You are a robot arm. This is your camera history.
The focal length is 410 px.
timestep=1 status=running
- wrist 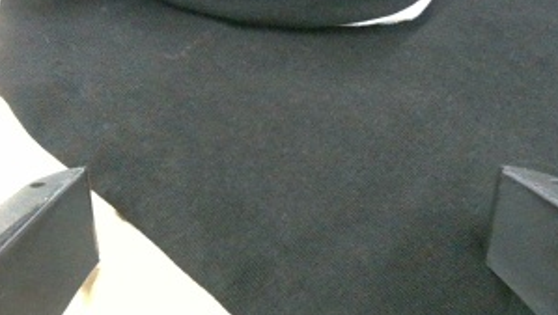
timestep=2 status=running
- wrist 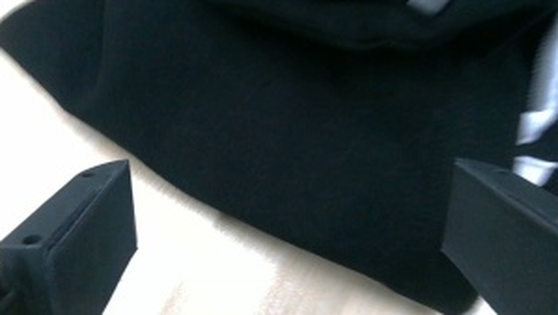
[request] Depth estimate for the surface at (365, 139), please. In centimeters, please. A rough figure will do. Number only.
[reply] 17
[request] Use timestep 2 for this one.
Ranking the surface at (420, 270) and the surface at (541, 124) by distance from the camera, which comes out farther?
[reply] surface at (541, 124)
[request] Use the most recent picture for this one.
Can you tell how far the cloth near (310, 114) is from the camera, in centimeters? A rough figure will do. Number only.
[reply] 17
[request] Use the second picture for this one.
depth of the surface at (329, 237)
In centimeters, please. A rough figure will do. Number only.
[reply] 14
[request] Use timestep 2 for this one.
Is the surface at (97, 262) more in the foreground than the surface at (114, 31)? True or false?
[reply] true
